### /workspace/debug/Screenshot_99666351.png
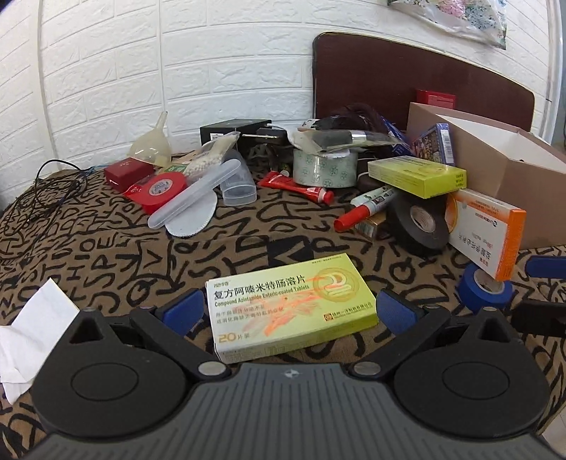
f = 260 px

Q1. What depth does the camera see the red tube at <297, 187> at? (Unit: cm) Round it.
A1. Roughly 30cm from the viewpoint.

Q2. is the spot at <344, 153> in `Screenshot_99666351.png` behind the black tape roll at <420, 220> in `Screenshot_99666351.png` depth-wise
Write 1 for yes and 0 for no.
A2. 1

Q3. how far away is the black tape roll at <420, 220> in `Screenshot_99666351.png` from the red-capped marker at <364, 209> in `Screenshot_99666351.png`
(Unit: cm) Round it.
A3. Close to 6cm.

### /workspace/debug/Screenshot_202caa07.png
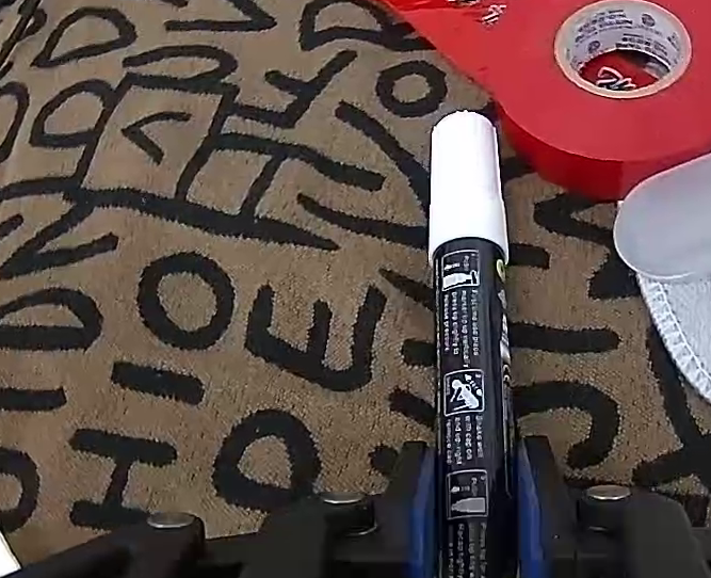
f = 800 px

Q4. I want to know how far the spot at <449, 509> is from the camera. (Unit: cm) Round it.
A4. That's 12cm.

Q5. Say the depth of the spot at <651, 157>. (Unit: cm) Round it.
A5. Roughly 17cm.

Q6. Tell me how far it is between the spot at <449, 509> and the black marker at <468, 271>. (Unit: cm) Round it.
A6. roughly 5cm

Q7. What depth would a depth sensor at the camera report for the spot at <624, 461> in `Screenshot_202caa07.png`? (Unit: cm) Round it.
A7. Its depth is about 15cm.

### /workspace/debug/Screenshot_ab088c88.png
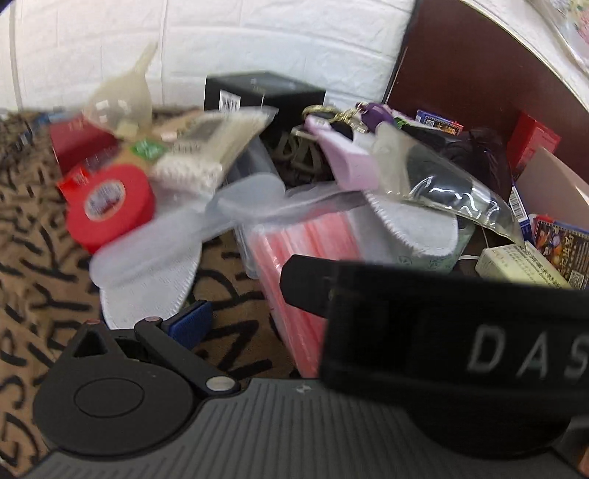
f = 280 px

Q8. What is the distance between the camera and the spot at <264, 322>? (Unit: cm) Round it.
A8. About 14cm.

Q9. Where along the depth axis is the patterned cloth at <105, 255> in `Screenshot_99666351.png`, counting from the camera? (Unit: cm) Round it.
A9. The patterned cloth at <105, 255> in `Screenshot_99666351.png` sits about 23cm away.

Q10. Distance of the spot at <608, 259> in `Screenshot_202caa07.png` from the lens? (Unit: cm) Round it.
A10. Estimated at 17cm.

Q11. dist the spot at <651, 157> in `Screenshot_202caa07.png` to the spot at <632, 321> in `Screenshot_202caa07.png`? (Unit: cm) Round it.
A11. About 4cm.

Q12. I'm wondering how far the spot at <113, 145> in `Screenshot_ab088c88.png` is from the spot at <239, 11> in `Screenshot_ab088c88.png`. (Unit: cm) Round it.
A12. Looks like 21cm.

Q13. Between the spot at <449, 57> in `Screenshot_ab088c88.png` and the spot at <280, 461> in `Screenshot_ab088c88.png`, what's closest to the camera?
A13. the spot at <280, 461> in `Screenshot_ab088c88.png`

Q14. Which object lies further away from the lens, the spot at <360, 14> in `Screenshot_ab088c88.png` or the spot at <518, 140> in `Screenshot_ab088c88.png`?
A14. The spot at <518, 140> in `Screenshot_ab088c88.png` is farther.

